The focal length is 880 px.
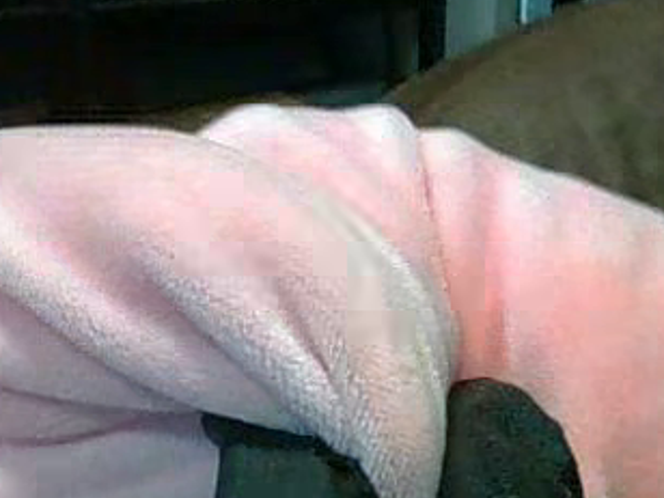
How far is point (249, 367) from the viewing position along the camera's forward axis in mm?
78

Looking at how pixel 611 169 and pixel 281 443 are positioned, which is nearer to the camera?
pixel 281 443

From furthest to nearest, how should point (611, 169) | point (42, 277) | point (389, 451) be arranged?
point (611, 169) > point (42, 277) > point (389, 451)

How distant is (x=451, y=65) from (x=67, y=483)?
0.616 metres

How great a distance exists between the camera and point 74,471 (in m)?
0.101

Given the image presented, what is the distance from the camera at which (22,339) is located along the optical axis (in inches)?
3.64

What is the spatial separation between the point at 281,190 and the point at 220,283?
0.013m

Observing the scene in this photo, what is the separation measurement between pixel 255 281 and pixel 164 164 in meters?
0.021

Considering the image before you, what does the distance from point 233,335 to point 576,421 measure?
5.3cm

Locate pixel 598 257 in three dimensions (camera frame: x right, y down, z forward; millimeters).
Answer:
(35, 1, 118)

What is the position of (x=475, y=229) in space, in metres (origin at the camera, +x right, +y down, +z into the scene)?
(0.019, -0.002, 0.115)

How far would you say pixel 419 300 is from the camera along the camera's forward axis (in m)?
0.082

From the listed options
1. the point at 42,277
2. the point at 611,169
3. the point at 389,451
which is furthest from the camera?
the point at 611,169

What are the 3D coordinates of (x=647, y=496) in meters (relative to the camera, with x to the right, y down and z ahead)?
(0.041, 0.032, 0.112)

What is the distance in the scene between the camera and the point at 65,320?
0.290ft

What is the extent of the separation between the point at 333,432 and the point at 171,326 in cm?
2.1

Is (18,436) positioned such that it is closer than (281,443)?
No

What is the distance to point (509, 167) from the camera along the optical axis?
0.416 feet

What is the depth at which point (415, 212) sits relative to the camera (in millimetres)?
111

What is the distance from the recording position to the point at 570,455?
75 mm

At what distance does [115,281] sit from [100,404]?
1.7cm

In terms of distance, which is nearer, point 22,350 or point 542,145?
point 22,350

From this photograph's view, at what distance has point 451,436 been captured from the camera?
0.075 m
